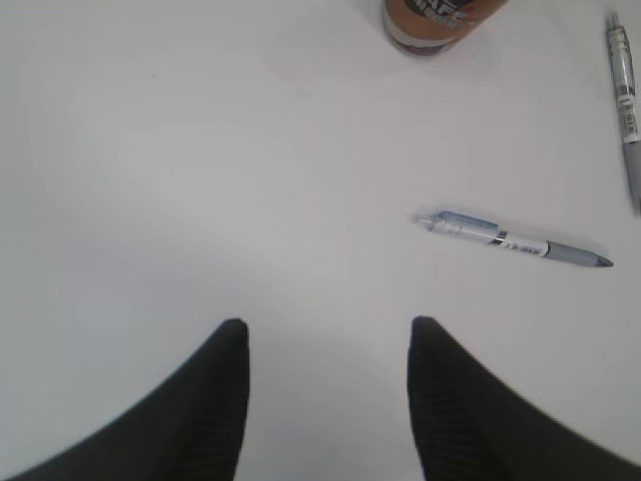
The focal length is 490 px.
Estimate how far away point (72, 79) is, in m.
0.27
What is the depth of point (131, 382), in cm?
27.4
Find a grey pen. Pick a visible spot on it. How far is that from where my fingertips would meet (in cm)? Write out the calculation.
Where the fingertips would meet: at (330, 354), depth ≈ 12.0 cm
Grey pen: at (513, 238), depth ≈ 31.7 cm
Forward = object depth - fingertip depth = 31.7 - 12.0 = 19.7 cm
Right of the fingertips ≈ 12.1 cm
Down from the fingertips ≈ -2.2 cm
Total distance = √(forward² + right² + down²) = √(19.7² + 12.1² + (-2.2)²) = 23.2 cm
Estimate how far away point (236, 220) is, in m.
0.29
